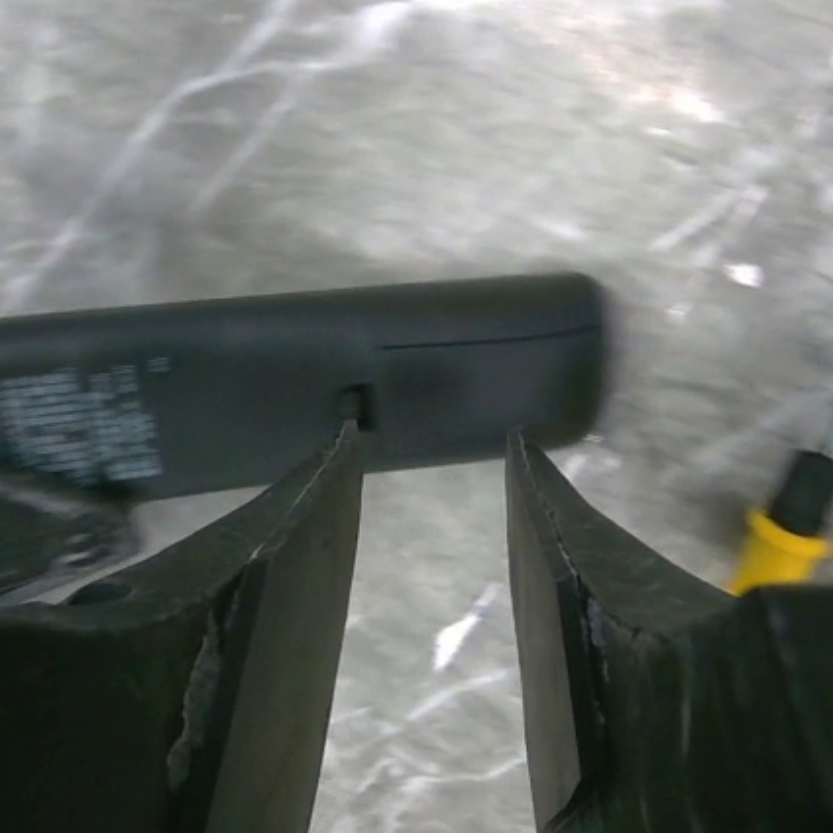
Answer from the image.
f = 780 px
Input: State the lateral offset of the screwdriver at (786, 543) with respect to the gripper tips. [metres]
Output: 0.086 metres to the right
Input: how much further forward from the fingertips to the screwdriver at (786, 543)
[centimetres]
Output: about 0.5 centimetres
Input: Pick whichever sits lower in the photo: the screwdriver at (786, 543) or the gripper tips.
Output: the screwdriver at (786, 543)
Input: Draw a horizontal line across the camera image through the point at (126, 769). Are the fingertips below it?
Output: no
